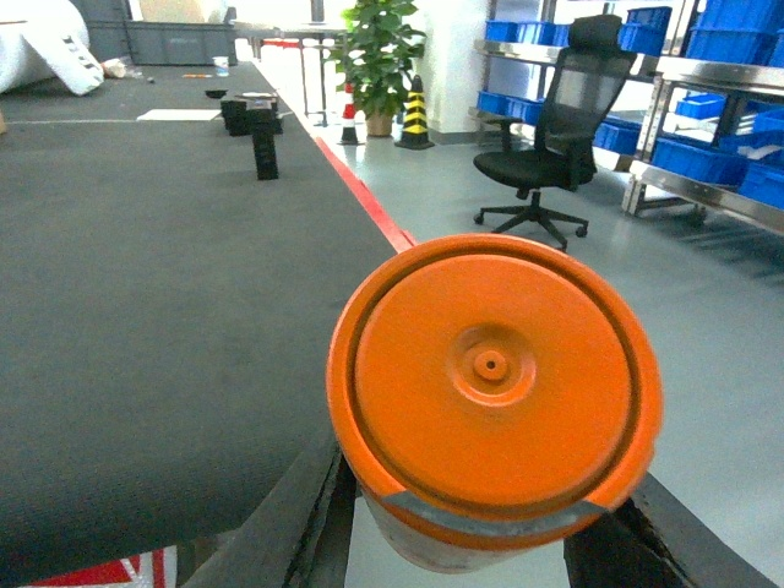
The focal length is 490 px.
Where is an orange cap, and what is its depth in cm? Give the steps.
Location: (494, 388)
Endpoints: (332, 417), (656, 363)
Size in pixels = √((656 - 332)² + (417 - 363)²) = 328 px
Real size ≈ 4.5 cm
Distance from the camera = focal length × real size / size in pixels = 490 × 4.5 / 328 = 6.7 cm
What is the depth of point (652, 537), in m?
0.070
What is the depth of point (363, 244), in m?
0.722
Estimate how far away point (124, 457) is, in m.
0.371
